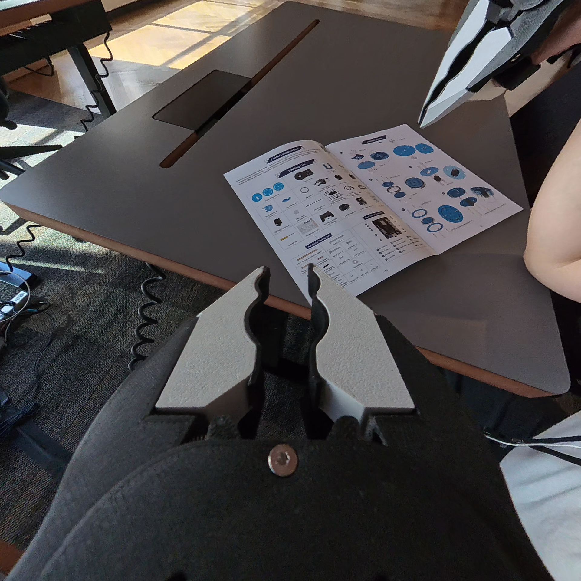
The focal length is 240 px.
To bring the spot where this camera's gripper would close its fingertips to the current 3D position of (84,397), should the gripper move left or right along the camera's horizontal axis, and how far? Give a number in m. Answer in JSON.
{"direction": "left", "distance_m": 0.756}

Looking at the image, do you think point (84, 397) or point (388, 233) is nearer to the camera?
point (388, 233)

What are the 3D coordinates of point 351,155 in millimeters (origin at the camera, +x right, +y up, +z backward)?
(111, 247, -446)

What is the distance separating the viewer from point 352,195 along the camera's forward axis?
363mm

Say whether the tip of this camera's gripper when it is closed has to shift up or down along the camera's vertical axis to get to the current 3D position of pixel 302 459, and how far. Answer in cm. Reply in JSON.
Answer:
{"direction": "down", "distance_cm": 4.9}

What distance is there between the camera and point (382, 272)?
0.990ft

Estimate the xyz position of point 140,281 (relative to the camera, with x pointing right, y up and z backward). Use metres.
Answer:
(-0.709, 0.041, -1.153)

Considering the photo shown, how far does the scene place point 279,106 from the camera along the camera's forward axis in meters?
0.517

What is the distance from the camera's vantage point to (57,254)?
119.2cm

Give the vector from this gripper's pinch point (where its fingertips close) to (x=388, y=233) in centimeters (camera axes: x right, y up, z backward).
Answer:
(13.3, 6.3, -17.8)

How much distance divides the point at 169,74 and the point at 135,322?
7.975 feet

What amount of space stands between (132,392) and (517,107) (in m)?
3.896

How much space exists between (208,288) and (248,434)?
25.92 inches

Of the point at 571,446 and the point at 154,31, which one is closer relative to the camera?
the point at 571,446

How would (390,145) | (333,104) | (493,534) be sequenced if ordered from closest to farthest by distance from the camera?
(493,534) < (390,145) < (333,104)

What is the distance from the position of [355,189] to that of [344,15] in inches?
38.39

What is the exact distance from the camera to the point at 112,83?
81.10 inches

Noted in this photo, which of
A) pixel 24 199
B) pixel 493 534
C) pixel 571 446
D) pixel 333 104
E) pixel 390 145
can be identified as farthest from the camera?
pixel 333 104

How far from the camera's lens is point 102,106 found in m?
1.404

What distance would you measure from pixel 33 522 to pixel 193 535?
120.4 centimetres

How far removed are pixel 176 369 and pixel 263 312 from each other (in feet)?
1.385

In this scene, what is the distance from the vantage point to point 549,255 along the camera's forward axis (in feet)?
0.960

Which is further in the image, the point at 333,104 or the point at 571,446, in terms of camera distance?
the point at 333,104

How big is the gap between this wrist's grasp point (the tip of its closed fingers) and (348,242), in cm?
19.3

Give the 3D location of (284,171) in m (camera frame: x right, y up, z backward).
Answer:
(-0.010, 0.187, -0.384)

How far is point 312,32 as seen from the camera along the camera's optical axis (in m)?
0.763

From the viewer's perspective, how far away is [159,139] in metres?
0.428
